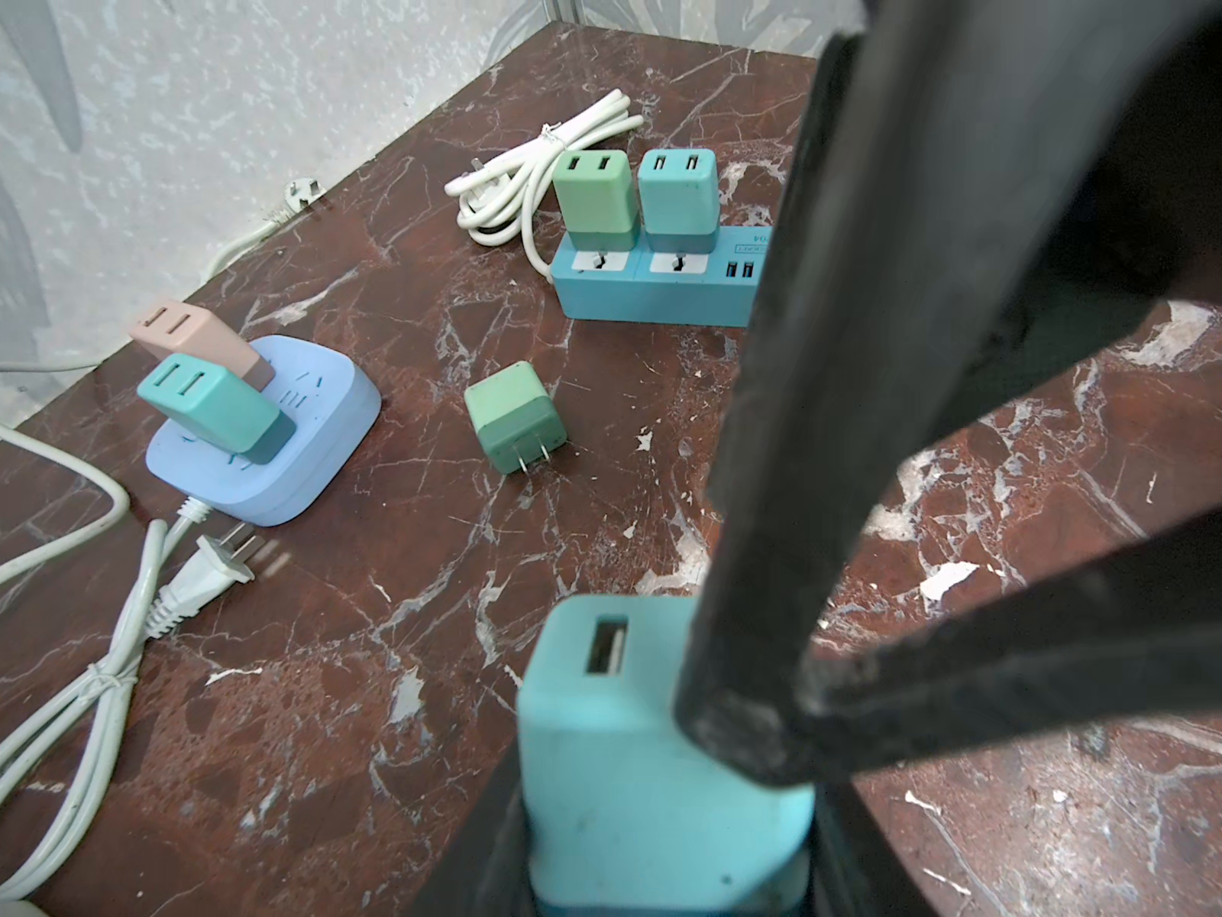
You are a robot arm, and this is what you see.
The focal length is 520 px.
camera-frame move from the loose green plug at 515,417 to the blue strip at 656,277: 0.071 meters right, 0.079 meters up and 0.035 meters forward
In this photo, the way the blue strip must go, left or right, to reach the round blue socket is left.
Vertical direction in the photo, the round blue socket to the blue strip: up.
